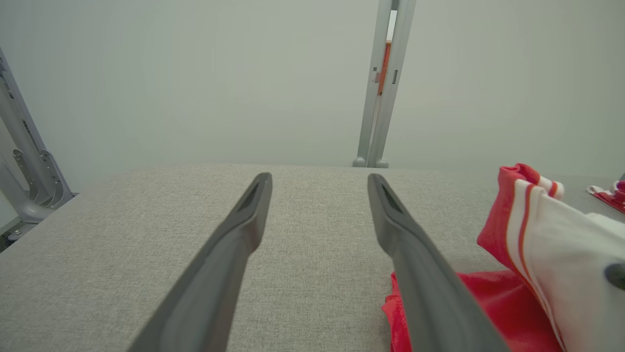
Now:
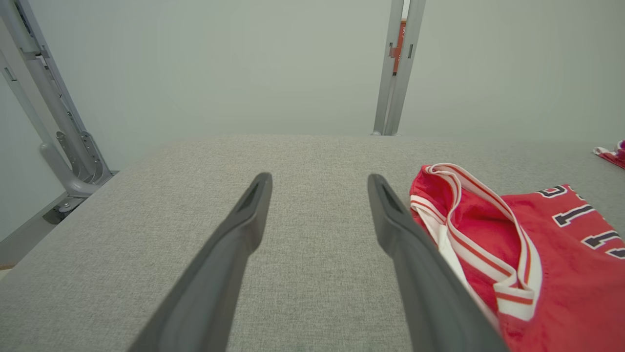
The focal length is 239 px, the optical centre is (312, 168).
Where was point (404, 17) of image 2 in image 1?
[389, 40]
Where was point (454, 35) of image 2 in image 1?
[440, 62]
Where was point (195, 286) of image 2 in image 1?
on the gripper
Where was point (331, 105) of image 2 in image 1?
[313, 129]
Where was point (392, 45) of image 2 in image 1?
[376, 69]
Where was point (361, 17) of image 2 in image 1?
[344, 40]
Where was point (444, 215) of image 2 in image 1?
hidden
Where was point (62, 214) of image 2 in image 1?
[11, 241]
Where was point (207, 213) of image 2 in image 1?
[138, 280]
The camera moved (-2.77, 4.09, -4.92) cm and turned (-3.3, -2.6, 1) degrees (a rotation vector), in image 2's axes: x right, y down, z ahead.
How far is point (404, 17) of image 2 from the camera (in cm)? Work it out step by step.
Same point in image 1: (389, 40)
Lens distortion: small
With the camera's turn undone = (389, 40) rotated by (3.3, 2.6, -1) degrees = (402, 18)
Shift in x = 402 − 404 = -2 px, too small to triangulate
Depth ≈ 60.6 cm
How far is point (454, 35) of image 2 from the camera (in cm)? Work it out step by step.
Same point in image 1: (440, 62)
Lens distortion: small
With the camera's turn undone = (440, 62) rotated by (3.3, 2.6, -1) degrees = (456, 40)
Shift in y = 40 − 35 = 5 px, too small to triangulate
Depth ≈ 61.3 cm
